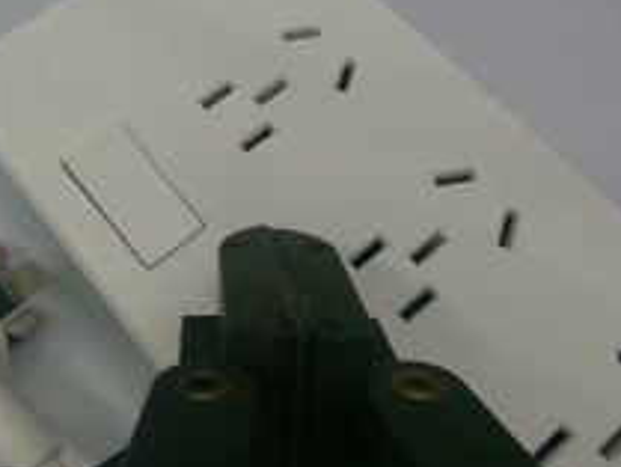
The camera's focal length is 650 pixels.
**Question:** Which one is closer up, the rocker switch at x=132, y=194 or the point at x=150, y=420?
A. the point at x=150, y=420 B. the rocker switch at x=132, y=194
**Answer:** A. the point at x=150, y=420

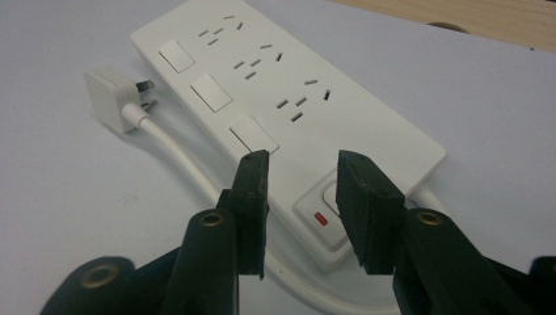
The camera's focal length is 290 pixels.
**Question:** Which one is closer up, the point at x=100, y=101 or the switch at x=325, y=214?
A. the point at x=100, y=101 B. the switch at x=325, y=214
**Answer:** B. the switch at x=325, y=214

